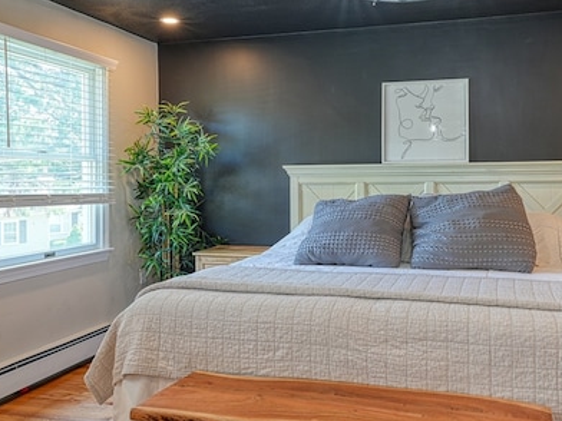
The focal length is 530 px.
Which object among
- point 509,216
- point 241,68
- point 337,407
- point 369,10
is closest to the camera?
point 337,407

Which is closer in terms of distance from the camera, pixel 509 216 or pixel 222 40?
pixel 509 216

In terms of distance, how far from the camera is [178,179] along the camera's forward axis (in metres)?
3.90

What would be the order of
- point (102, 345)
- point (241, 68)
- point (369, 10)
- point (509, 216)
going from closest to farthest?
point (102, 345)
point (509, 216)
point (369, 10)
point (241, 68)

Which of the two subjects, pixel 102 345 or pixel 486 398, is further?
pixel 102 345

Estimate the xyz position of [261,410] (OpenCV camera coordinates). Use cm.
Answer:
(-5, 61, 164)

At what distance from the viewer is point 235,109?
426 centimetres

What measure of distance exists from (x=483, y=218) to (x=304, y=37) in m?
2.09

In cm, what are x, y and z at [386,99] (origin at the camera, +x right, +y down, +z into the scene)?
(79, -83, 381)

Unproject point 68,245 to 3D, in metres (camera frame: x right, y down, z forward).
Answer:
(-1.41, 0.23, 3.65)

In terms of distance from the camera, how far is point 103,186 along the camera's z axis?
3.89m

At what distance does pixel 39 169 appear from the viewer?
3.34 meters

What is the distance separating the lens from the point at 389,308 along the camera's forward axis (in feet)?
6.28

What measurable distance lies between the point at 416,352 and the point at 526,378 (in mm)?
360

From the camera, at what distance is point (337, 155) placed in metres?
3.99

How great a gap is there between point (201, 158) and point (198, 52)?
3.07 feet

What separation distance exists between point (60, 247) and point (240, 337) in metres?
2.03

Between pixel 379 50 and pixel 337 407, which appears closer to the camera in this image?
pixel 337 407

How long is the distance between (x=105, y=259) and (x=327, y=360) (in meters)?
2.48

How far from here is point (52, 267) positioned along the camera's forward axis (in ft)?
11.3

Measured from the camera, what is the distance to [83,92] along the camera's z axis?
3712 mm

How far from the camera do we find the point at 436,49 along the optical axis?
12.1ft

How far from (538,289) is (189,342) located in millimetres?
1412
